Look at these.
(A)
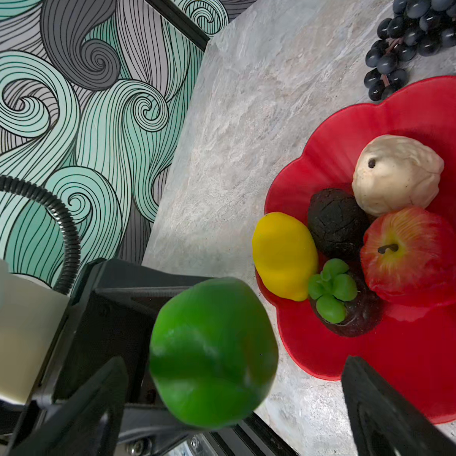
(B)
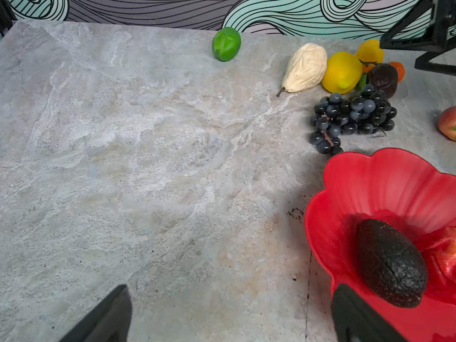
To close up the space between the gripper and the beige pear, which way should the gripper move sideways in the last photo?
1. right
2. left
1
